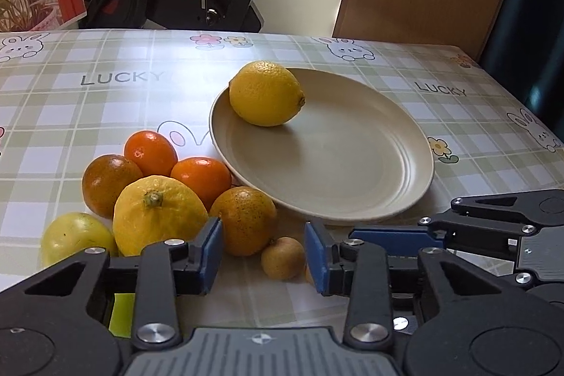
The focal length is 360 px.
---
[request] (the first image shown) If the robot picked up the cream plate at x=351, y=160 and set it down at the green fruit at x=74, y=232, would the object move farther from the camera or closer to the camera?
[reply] Closer.
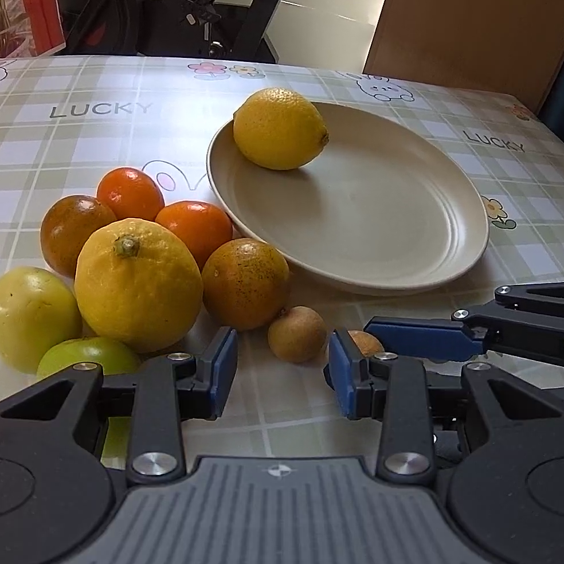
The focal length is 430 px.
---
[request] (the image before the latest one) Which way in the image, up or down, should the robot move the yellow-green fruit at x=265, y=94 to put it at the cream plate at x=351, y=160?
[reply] Down.
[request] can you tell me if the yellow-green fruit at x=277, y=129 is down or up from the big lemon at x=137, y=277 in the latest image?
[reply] Up.
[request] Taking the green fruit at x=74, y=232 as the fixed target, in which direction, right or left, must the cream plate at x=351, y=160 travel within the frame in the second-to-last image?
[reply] Left.
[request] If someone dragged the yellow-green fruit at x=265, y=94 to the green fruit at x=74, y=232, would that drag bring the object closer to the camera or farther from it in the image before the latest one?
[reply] Closer.
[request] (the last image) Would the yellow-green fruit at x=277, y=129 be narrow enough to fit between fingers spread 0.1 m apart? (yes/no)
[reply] Yes.
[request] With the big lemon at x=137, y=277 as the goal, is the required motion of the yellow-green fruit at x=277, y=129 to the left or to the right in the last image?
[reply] Left.
